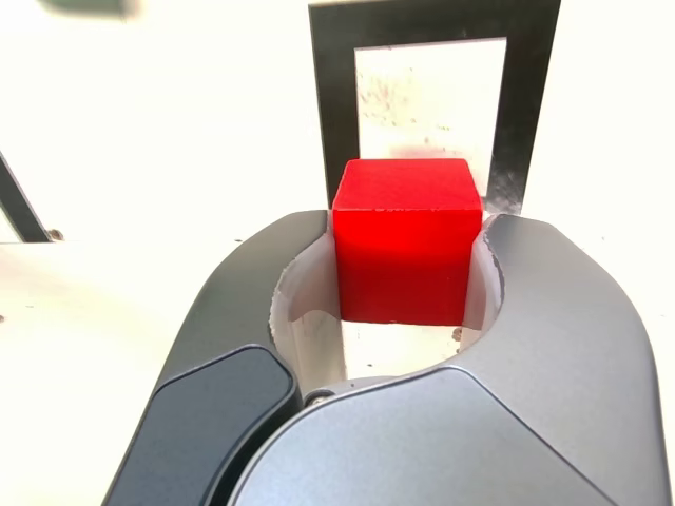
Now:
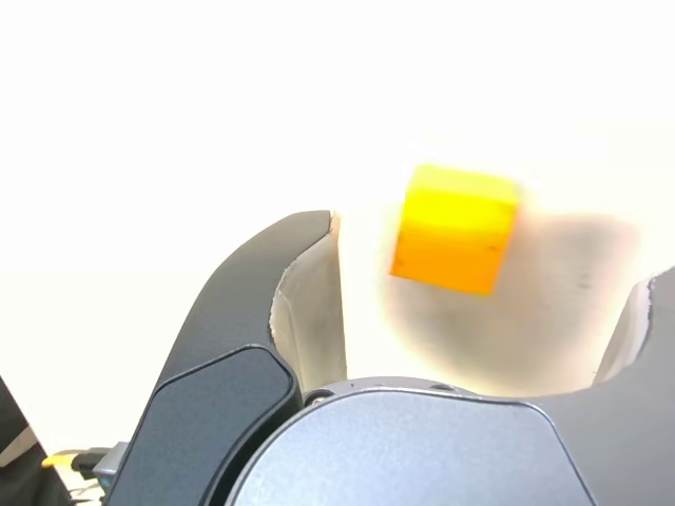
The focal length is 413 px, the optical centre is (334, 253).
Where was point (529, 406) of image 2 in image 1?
on the gripper
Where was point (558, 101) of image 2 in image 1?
out of view
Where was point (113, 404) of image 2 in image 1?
out of view
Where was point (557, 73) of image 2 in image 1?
out of view
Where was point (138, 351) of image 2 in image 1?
out of view
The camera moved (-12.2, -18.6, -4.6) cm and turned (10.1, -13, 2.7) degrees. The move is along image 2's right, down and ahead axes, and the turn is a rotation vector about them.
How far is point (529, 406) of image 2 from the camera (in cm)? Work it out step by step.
Match in image 1: it moves with the camera, so can't triangulate
Depth ≈ 5.6 cm
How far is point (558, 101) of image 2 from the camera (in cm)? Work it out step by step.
Match in image 1: out of view, so can't triangulate
Depth ≈ 15.4 cm
